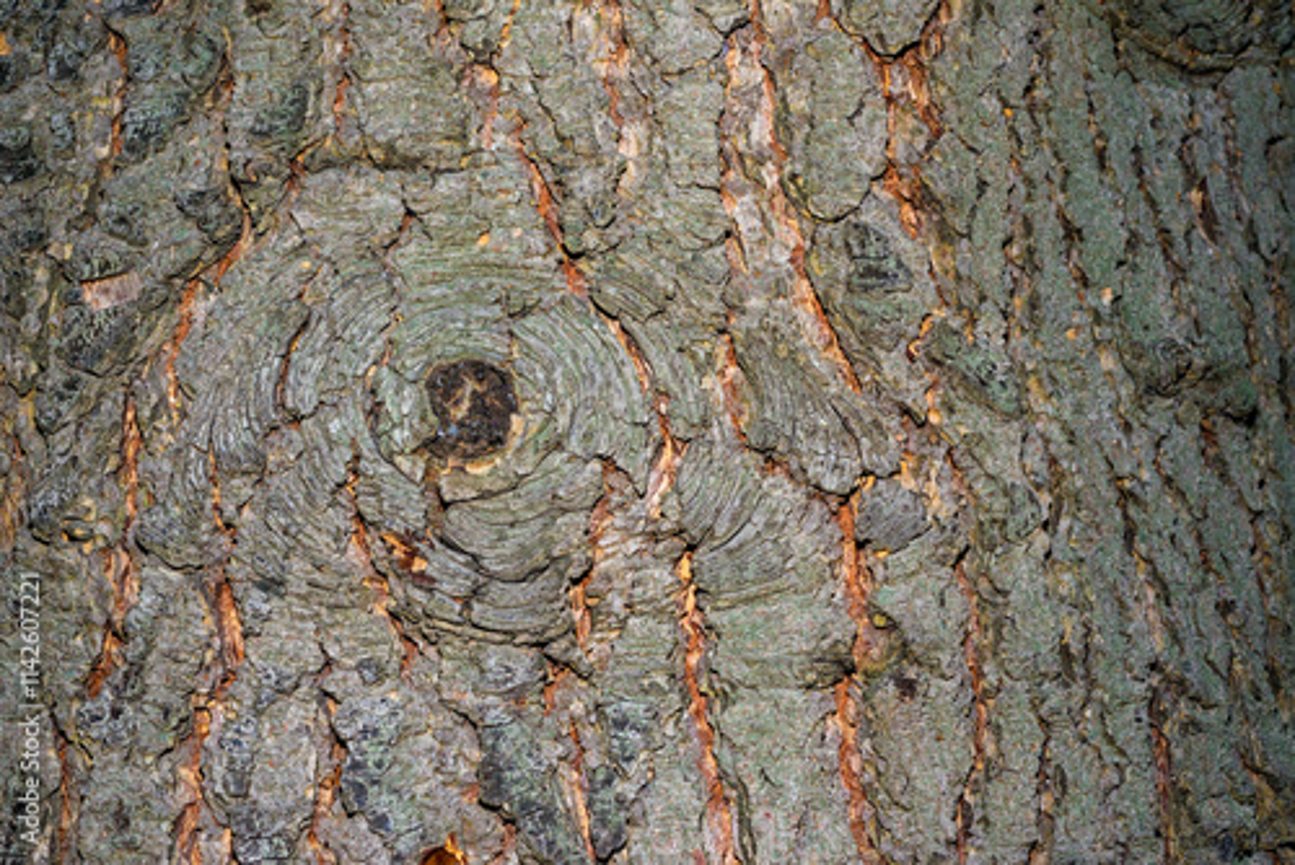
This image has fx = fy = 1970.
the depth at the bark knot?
about 28.7 inches

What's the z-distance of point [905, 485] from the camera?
about 29.2 inches

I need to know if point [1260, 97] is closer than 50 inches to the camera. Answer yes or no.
yes

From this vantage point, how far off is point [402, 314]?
about 29.0 inches

